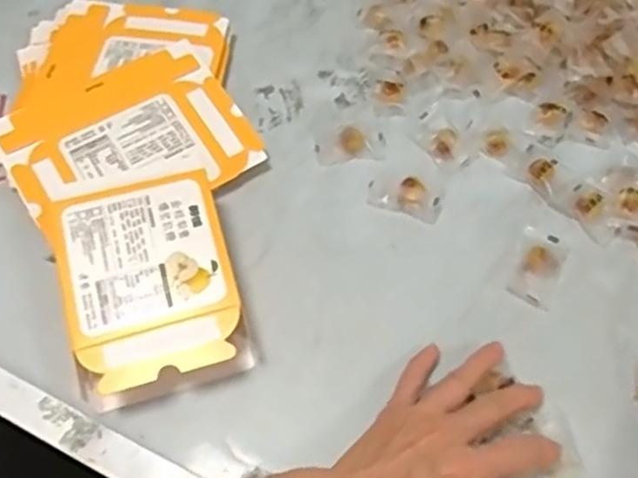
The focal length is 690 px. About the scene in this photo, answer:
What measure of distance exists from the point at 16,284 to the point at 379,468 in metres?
0.28

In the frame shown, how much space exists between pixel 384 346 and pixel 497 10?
13.06 inches

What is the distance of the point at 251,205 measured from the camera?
0.53 metres

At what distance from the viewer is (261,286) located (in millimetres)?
490

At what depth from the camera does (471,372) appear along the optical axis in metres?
0.43

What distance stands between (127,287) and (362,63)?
285 mm

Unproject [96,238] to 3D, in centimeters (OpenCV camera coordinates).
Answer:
(-14.4, 0.0, 45.9)

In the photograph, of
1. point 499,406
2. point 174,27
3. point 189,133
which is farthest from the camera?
point 174,27

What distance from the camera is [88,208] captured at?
0.47 m

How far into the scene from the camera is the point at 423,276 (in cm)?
48.9

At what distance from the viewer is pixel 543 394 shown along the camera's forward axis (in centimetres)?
44.2

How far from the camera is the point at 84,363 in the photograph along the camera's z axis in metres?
0.43

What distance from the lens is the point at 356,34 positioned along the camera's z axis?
61.5 centimetres

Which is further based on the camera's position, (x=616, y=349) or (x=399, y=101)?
(x=399, y=101)

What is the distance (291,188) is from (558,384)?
24.0cm

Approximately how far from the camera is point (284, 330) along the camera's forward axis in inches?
18.65

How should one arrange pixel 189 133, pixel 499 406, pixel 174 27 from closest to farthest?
1. pixel 499 406
2. pixel 189 133
3. pixel 174 27

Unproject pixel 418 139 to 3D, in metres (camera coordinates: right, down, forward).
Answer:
(0.080, -0.080, 0.551)

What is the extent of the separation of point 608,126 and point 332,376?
30.2 centimetres

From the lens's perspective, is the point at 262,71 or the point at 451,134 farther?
the point at 262,71

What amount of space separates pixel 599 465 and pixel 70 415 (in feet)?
1.09

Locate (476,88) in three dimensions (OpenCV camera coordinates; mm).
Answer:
(132, -126, 572)
